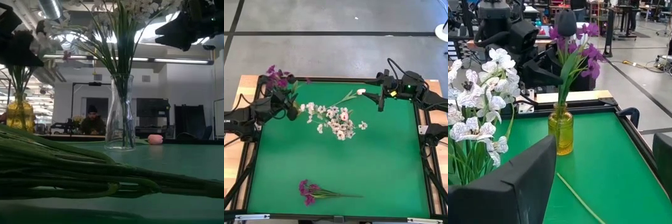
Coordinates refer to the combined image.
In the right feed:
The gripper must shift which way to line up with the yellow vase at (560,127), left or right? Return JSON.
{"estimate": "left"}

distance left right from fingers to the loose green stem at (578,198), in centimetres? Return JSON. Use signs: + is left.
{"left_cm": 1.7}

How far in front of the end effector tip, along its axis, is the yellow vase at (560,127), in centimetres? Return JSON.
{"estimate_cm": 34.6}

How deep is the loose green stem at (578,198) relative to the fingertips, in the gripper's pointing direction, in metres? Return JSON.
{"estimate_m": 0.225}

